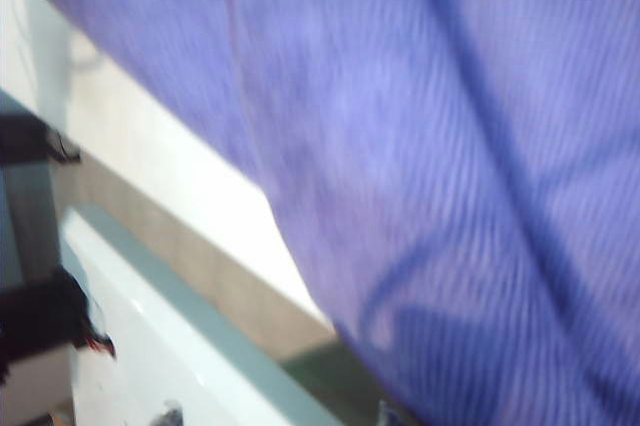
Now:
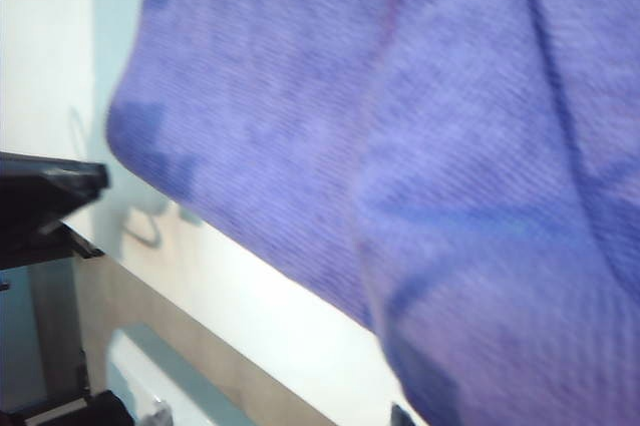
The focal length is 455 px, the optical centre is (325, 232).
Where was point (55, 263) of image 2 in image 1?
[31, 166]
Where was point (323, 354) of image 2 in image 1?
[254, 209]
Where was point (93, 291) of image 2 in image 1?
[71, 197]
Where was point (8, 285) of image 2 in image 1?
out of view
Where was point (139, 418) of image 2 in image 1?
[92, 295]
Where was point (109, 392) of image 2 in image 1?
[63, 270]
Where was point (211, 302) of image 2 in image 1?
[149, 165]
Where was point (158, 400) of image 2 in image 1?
[108, 275]
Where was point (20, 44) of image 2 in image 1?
out of view
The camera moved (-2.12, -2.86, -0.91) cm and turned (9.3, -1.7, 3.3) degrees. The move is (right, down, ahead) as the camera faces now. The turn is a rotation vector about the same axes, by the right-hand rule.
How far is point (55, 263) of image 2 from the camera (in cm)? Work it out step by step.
Same point in image 1: (31, 166)
Lens distortion: small
Without the rotation = (31, 166) rotated by (-9.3, 1.7, -3.3) degrees = (51, 257)
Parallax in y = 257 - 263 = -6 px, too small to triangulate
Estimated depth: about 286.5 cm
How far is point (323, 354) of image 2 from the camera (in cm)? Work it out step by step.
Same point in image 1: (254, 209)
Lens distortion: small
Without the rotation = (254, 209) rotated by (-9.3, 1.7, -3.3) degrees = (268, 287)
Parallax in y = 287 - 354 = -67 px
Pixels from centre = 287 - 232 = 55 px
Depth = (focal length * move down - pixels from centre * move ahead) / parallax = (455 * (-2.86) - 55 * (-0.91)) / (-67) = (-1301.3 - (-50.05)) / (-67) = -1251.25 / (-67) = 18.7 cm
